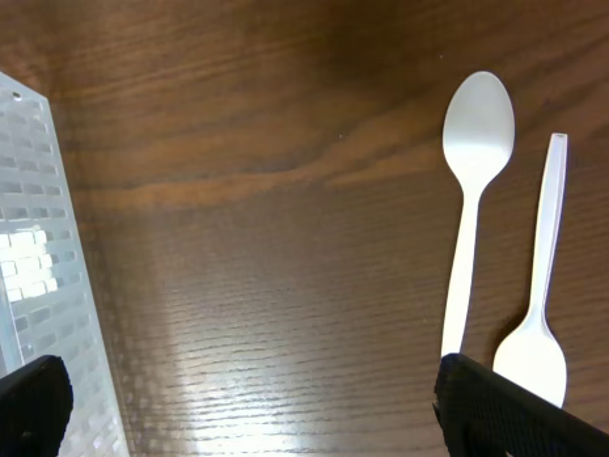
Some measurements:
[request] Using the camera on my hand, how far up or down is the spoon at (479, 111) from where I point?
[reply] 3.6 cm up in the tool frame.
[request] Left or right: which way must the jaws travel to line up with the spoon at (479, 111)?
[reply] Pretty sure it's right.
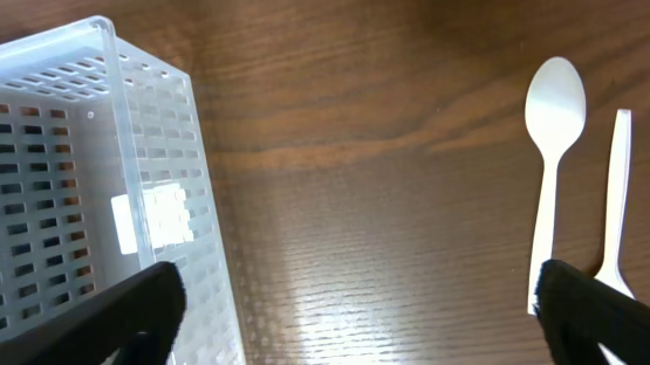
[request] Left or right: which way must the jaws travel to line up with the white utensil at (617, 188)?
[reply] Pretty sure it's right.
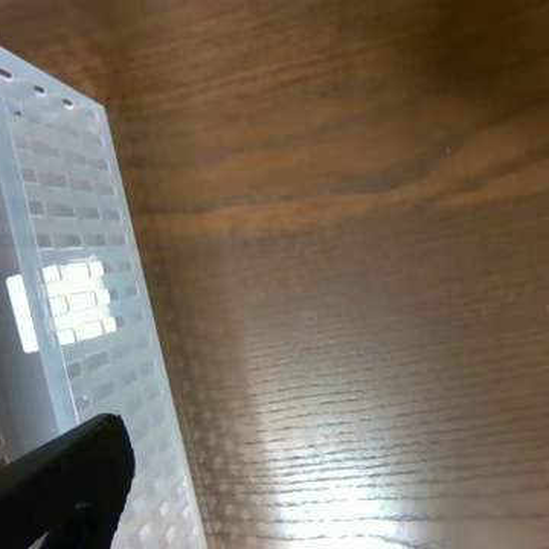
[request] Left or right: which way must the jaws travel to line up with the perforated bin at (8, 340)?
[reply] Pretty sure it's left.
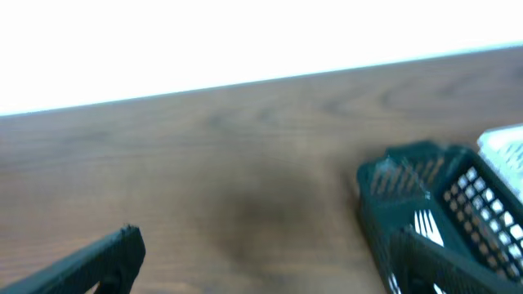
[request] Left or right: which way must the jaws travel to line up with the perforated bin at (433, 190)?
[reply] Pretty sure it's right.
